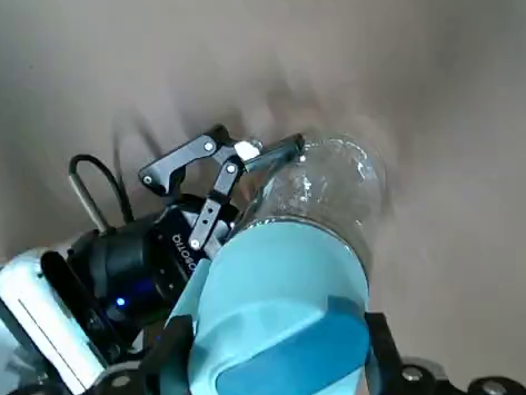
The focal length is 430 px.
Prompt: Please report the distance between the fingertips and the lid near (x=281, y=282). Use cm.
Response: 2.5 cm.

